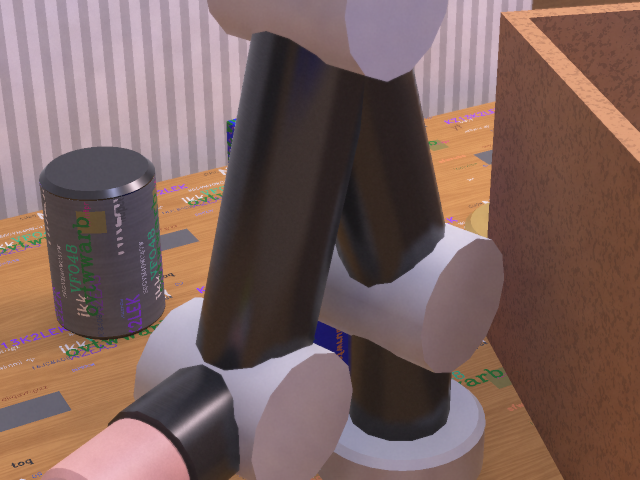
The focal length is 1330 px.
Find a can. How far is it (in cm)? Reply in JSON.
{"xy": [103, 241], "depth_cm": 83.7}
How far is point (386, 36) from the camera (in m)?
0.557
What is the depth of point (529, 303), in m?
0.778
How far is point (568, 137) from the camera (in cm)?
68.6
